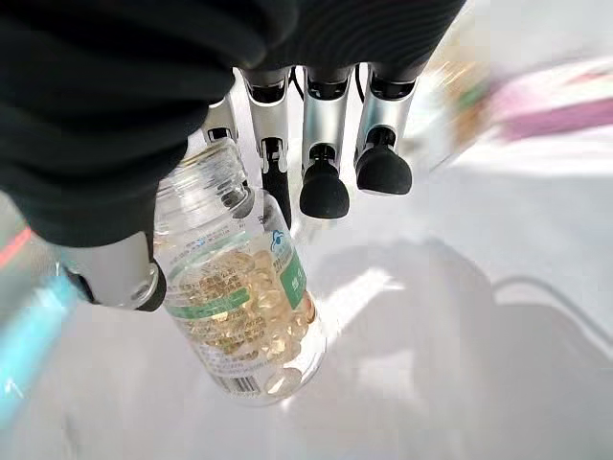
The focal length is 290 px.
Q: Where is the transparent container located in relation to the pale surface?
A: The transparent container is on the pale surface.
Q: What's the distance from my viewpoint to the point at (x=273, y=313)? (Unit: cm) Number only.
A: 9.1
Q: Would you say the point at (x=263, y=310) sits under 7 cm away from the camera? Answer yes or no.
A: No
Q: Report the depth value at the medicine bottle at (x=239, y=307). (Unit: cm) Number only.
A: 8.6
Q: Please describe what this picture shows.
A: A black and silver robotic hand reaches around a clear bottle partly filled with translucent golden capsules on a pale surface, with blurred colourful objects in the background.
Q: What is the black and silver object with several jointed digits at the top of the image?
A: A robotic hand
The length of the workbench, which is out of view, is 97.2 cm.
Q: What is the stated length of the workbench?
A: The stated length of the workbench is 97.2 cm.
